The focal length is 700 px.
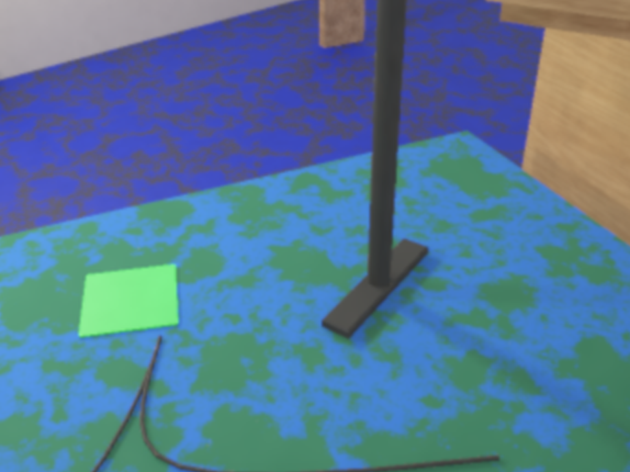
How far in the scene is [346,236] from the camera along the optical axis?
2.604ft

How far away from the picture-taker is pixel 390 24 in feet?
1.797

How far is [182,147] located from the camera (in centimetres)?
230.0

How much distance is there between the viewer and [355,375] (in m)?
0.622

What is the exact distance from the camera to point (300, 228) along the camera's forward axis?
80.6 cm

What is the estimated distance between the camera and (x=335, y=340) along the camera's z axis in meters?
0.657

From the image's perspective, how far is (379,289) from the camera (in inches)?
27.52

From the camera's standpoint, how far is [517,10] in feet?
1.687

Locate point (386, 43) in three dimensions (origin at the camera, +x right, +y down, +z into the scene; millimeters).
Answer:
(57, -155, 557)

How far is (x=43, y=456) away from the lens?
550 millimetres
